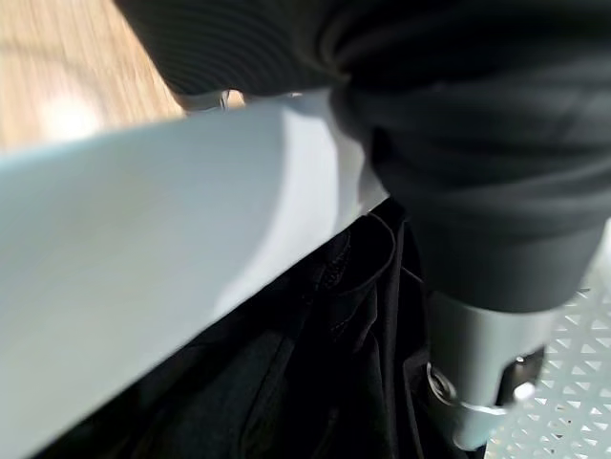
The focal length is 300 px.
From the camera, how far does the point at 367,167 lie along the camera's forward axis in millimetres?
77

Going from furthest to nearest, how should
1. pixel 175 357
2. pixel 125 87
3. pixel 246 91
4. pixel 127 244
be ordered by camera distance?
pixel 125 87 → pixel 175 357 → pixel 246 91 → pixel 127 244

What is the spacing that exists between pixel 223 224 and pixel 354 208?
0.04 meters

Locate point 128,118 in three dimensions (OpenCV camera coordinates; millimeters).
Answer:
(-101, -72, 165)

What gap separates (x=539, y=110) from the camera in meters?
0.05

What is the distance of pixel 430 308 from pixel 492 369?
2.1 centimetres

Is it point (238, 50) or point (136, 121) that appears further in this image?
point (136, 121)

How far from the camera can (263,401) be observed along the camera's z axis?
0.337 ft

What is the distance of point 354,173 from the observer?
77 millimetres

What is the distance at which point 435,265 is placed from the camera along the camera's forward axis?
7.2cm

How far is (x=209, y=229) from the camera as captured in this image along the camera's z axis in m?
0.06

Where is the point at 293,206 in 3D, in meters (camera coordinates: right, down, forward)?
(-0.004, -0.010, 0.070)

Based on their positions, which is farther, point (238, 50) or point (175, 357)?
point (175, 357)

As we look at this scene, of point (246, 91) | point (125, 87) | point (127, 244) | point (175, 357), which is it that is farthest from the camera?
point (125, 87)

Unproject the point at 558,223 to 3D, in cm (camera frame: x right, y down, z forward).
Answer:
(4.8, -0.5, 5.7)

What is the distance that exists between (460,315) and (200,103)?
0.319ft

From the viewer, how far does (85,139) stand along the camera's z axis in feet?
0.16

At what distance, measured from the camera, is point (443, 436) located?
0.10 metres

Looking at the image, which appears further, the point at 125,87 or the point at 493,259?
the point at 125,87

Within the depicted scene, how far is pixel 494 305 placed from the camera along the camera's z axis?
0.07 meters

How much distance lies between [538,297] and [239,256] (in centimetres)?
6.8
